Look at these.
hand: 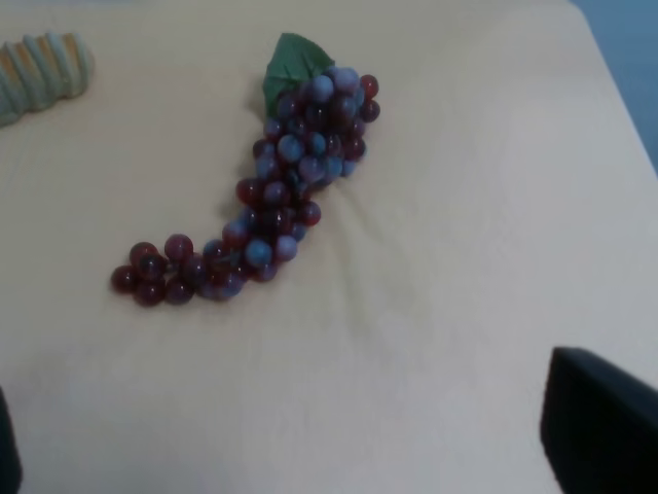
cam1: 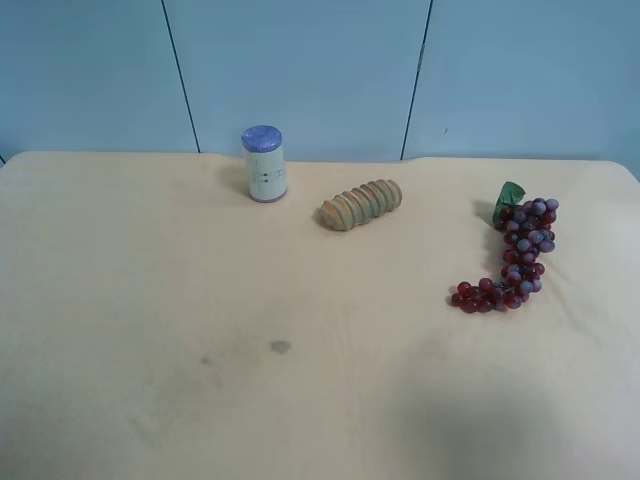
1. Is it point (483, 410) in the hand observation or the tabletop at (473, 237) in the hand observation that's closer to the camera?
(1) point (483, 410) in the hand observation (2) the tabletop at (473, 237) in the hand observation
(1) point (483, 410) in the hand observation
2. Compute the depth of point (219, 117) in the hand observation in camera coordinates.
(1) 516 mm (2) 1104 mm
(1) 516 mm
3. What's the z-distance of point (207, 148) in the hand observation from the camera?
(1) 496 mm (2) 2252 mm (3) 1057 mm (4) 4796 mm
(1) 496 mm
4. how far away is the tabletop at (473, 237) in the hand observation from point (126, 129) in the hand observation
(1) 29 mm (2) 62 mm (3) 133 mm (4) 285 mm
(4) 285 mm
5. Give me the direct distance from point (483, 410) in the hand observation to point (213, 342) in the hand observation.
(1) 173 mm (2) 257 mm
(1) 173 mm
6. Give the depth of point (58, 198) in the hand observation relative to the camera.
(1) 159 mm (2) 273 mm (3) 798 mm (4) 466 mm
(4) 466 mm
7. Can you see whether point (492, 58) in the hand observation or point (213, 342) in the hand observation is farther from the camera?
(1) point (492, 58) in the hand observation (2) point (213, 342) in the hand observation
(1) point (492, 58) in the hand observation
